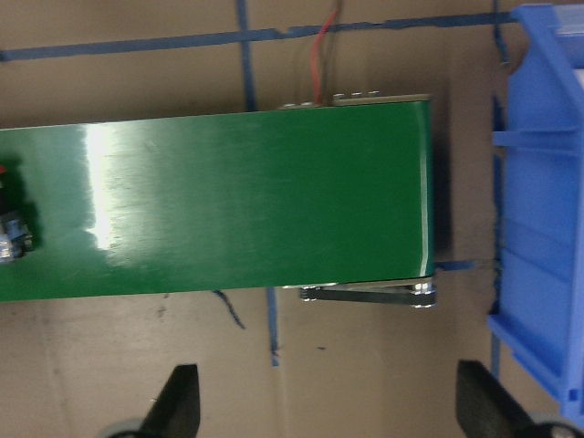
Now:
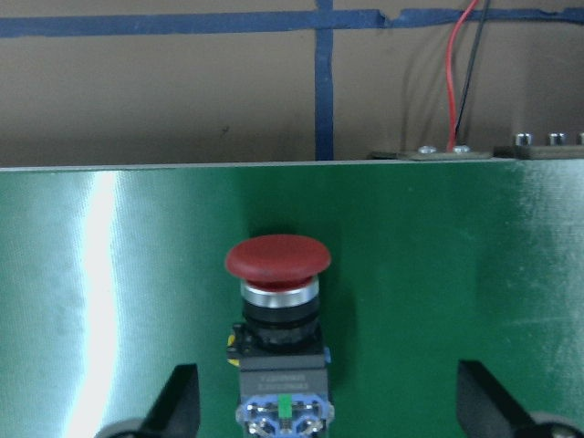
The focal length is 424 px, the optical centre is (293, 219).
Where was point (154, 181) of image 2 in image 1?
[151, 125]
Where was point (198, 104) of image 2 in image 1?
[176, 88]
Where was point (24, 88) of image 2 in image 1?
[78, 84]
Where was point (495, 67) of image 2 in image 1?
[346, 57]
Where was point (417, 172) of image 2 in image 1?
[279, 115]
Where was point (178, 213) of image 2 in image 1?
[163, 141]
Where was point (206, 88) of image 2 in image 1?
[180, 79]
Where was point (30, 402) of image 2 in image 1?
[95, 244]
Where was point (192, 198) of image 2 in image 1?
[169, 133]
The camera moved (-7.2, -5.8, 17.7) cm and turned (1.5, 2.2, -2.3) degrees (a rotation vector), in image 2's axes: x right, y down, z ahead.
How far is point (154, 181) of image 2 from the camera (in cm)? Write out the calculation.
In image 1: (151, 125)
Lens distortion: small
With the camera's turn undone = (151, 125) rotated by (-1.5, -2.2, 2.3) degrees = (137, 129)
Parallax in y = 129 - 181 = -52 px
Pixels from centre = 129 - 219 = -90 px
Depth = (focal length · move down - pixels from centre · move ahead) / parallax = (424 · (-5.8) - (-90) · 17.7) / (-52) = (-2459.2 - (-1593)) / (-52) = -866.2 / (-52) = 16.7 cm
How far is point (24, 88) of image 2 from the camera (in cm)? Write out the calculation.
In image 1: (78, 84)
Lens distortion: small
With the camera's turn undone = (78, 84) rotated by (-1.5, -2.2, 2.3) degrees = (65, 85)
Parallax in x = 65 - 24 = 41 px
Pixels from centre = 65 - 293 = -228 px
Depth = (focal length · move right - pixels from centre · move ahead) / parallax = (424 · (-7.2) - (-228) · 17.7) / 41 = (-3052.8 - (-4035.6)) / 41 = 982.8 / 41 = 24.0 cm
